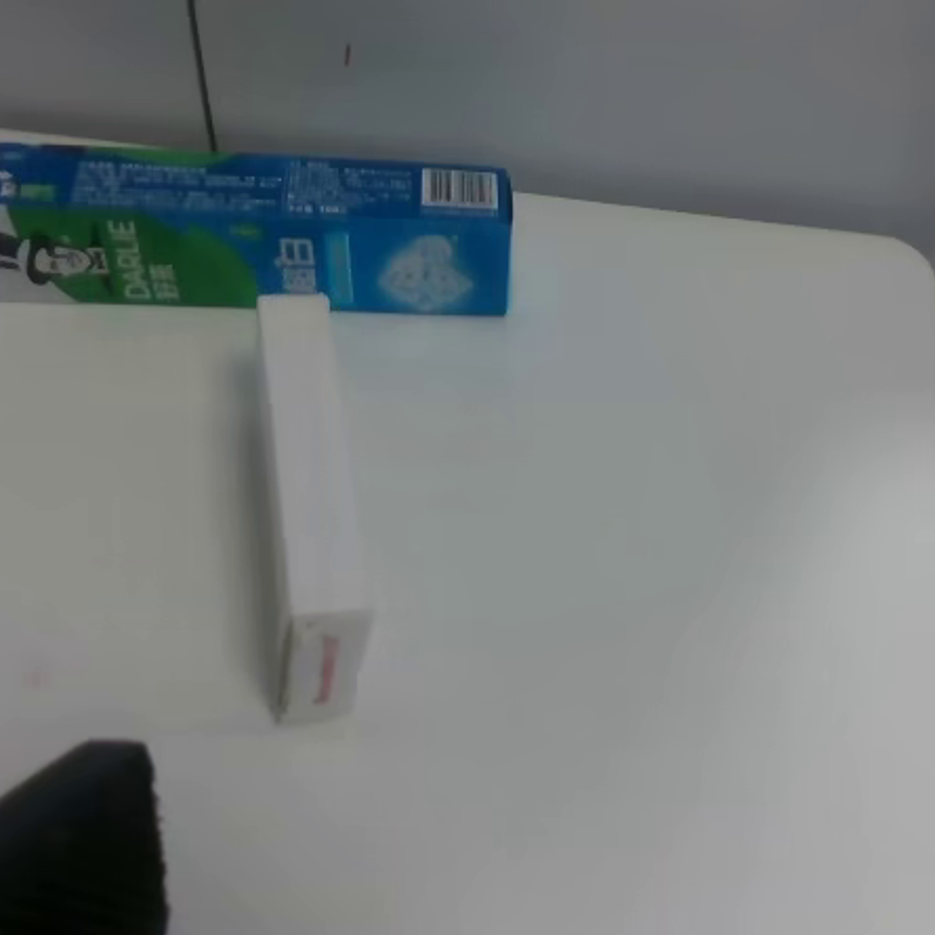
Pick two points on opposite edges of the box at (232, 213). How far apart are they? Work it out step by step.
Actual size ≈ 6.8 cm
Opposite edges: (229, 304), (235, 153)
Apparent size = √((235 − 229)² + (304 − 153)²) = 151 px
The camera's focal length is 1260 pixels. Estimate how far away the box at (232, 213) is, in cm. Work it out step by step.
Depth = focal length × actual size / apparent size = 1260 × 6.8 / 151 = 56.7 cm
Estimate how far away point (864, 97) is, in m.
0.65
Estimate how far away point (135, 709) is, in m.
0.48
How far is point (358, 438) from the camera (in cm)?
57.2
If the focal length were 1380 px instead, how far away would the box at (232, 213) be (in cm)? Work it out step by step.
Depth = focal length × actual size / apparent size = 1380 × 6.8 / 151 = 62.1 cm
